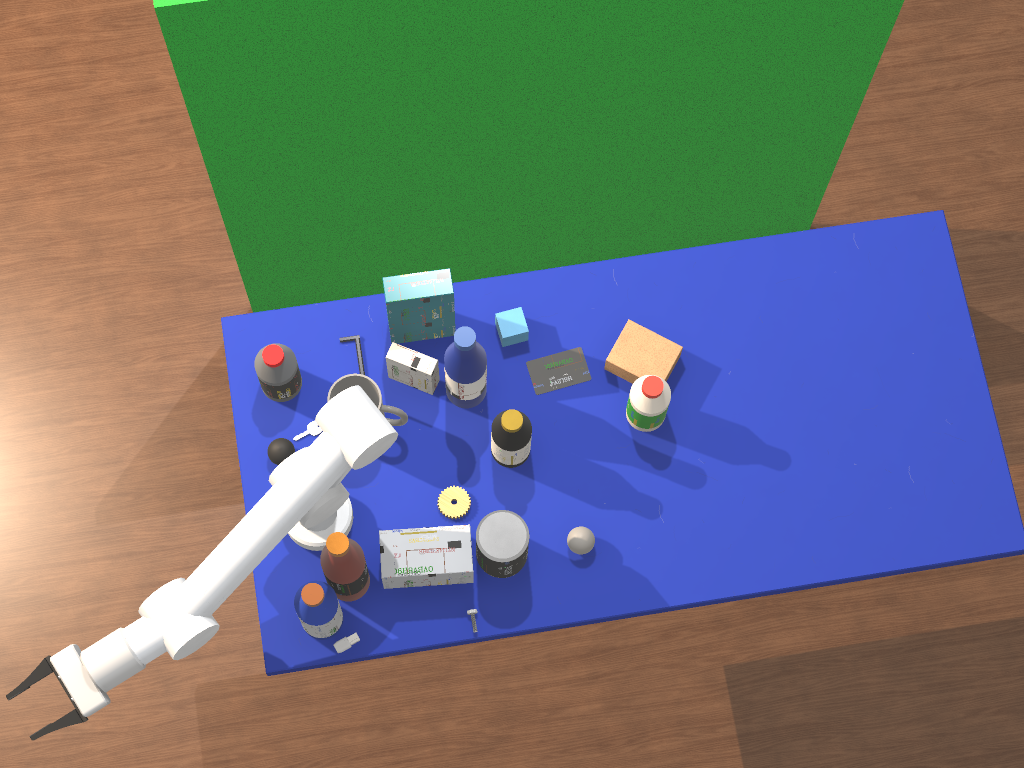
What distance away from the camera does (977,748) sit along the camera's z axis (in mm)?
3617

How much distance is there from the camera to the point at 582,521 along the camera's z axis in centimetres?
280.6

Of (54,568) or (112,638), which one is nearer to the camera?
(112,638)

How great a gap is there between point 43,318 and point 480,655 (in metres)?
1.095

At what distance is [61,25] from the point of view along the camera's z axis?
13.297 ft

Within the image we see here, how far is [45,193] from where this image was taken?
154.93 inches

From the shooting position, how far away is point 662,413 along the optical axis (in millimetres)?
2784

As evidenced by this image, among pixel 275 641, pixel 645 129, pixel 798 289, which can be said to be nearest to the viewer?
pixel 275 641

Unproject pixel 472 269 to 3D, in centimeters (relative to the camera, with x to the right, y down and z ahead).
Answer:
(-7.8, -22.5, 382.3)

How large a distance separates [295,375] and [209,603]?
373 millimetres

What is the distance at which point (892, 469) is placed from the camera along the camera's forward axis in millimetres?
2837

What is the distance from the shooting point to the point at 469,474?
2.825 m

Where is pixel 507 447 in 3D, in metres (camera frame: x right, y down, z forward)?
(-0.006, 0.089, 2.733)

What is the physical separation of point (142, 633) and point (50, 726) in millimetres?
177

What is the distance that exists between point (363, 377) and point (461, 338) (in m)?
0.188

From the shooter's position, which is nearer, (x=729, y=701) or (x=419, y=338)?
(x=419, y=338)

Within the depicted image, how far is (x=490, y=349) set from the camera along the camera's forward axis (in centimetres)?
288.5
